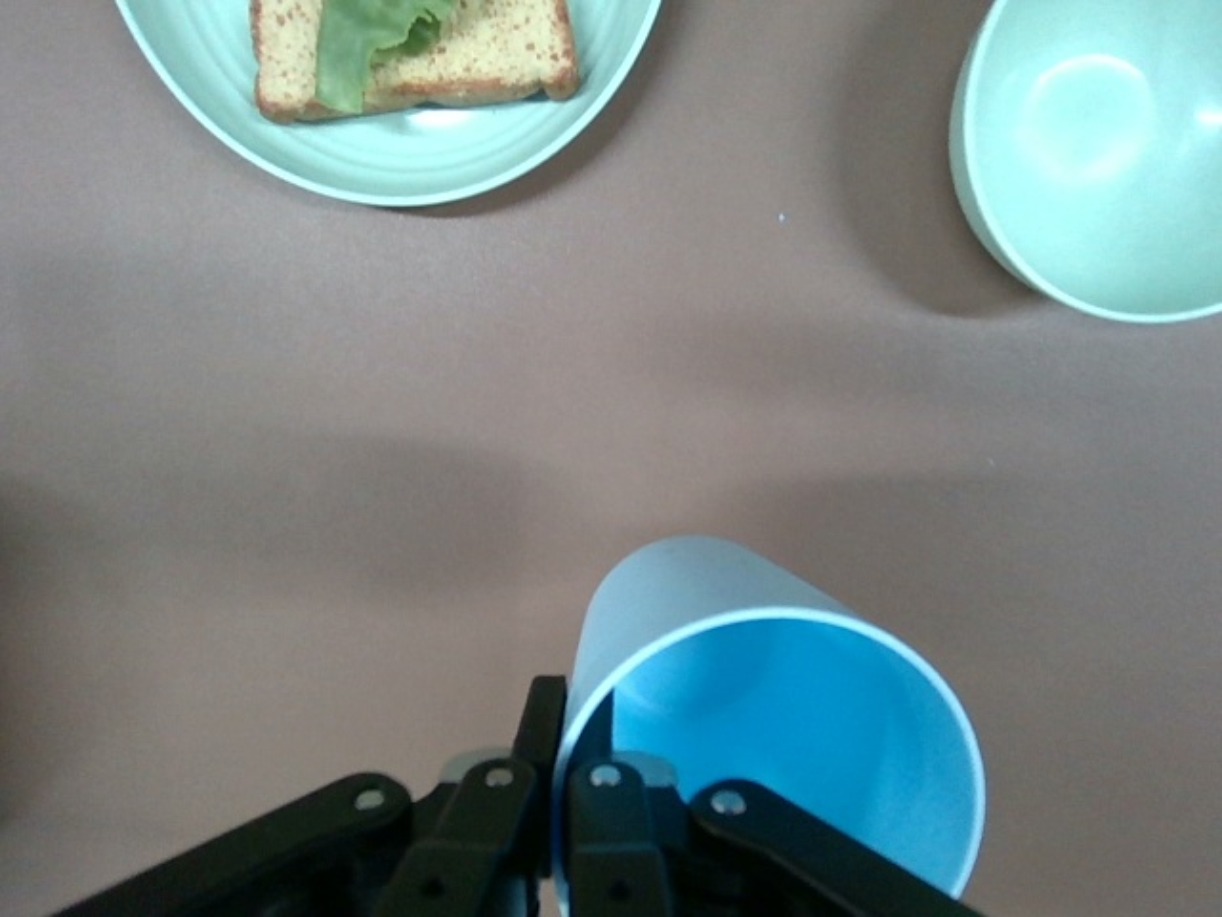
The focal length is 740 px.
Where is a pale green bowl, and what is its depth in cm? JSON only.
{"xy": [1089, 100], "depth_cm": 27.0}
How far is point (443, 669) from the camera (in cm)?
33.9
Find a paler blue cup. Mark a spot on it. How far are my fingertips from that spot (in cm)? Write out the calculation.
Where the fingertips would meet: at (570, 746), depth ≈ 16.4 cm
Paler blue cup: at (739, 673), depth ≈ 21.8 cm
Forward = object depth - fingertip depth = 21.8 - 16.4 = 5.4 cm
Right of the fingertips ≈ 4.7 cm
Down from the fingertips ≈ -0.1 cm
Total distance = √(forward² + right² + down²) = √(5.4² + 4.7² + (-0.1)²) = 7.2 cm
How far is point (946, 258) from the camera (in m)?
0.291
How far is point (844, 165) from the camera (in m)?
0.283
